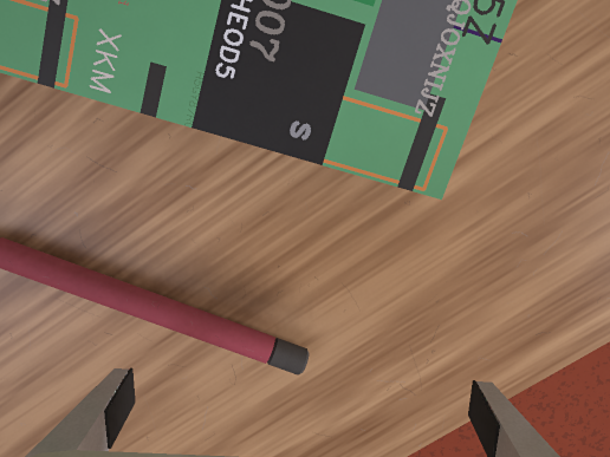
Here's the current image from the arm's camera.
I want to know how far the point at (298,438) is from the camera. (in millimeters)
196 millimeters.
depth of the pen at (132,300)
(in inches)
6.6 inches.
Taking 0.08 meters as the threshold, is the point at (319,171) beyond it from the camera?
Yes.
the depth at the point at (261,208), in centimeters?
17.1 centimeters.
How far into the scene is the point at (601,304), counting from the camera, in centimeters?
18.3 centimeters.
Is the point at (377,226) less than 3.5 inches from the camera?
No.
